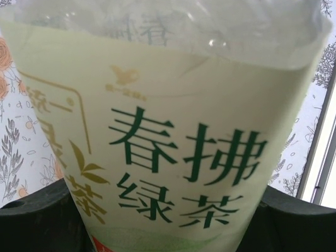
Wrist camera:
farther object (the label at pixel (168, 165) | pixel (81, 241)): pixel (81, 241)
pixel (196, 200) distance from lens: 6cm
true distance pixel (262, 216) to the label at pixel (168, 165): 4cm
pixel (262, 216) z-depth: 7cm
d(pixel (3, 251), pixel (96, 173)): 3cm
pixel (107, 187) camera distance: 6cm
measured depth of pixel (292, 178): 26cm
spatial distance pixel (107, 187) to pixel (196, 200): 2cm
